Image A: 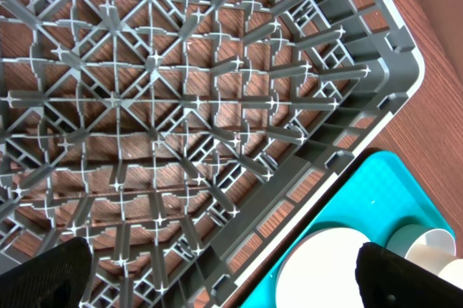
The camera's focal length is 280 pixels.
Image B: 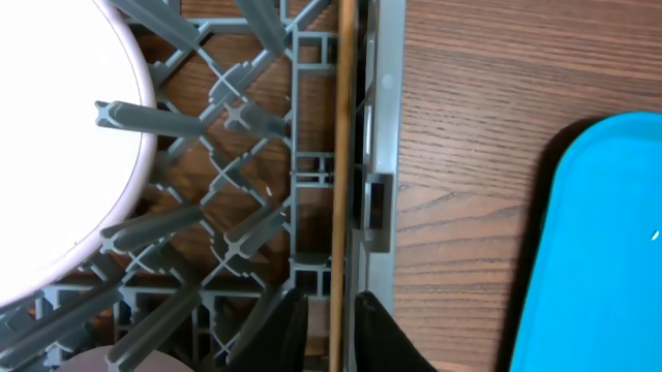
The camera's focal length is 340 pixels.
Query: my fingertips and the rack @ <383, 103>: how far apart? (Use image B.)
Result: Distance is 70 mm.
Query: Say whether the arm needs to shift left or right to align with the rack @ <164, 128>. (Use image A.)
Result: Hmm, left.
